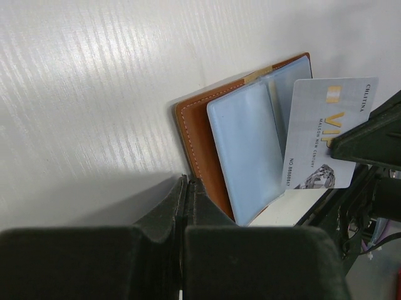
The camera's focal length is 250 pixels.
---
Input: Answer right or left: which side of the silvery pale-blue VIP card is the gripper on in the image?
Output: Left.
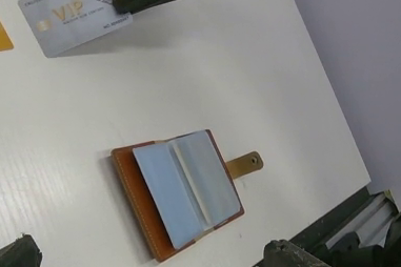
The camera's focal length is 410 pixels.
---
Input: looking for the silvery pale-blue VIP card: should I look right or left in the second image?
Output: Left.
